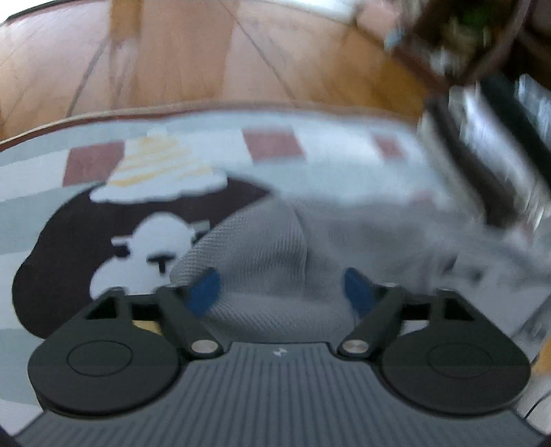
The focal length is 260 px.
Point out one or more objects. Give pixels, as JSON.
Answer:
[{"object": "garment", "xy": [262, 254]}, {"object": "rug", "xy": [41, 213]}]

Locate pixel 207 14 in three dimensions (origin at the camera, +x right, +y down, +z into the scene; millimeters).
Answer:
(-217, -575, 532)

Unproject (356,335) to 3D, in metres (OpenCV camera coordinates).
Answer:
(0.021, 0.034, 0.065)

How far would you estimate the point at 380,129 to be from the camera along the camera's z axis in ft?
1.364

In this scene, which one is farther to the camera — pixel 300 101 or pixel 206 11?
pixel 206 11

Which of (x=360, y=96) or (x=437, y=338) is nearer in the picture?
(x=437, y=338)

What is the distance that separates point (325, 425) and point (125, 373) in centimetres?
4.8

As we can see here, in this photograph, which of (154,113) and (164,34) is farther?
(164,34)

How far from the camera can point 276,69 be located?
1.398 ft

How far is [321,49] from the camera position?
0.581 meters

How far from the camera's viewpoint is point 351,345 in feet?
0.201

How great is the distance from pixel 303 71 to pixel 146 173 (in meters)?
0.391

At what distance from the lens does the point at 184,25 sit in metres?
0.449

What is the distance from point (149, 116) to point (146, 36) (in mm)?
312

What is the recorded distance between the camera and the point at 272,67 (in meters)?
0.428

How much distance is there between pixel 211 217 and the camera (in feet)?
0.728

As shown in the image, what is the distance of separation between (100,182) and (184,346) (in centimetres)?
21.5

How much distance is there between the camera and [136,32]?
385 millimetres
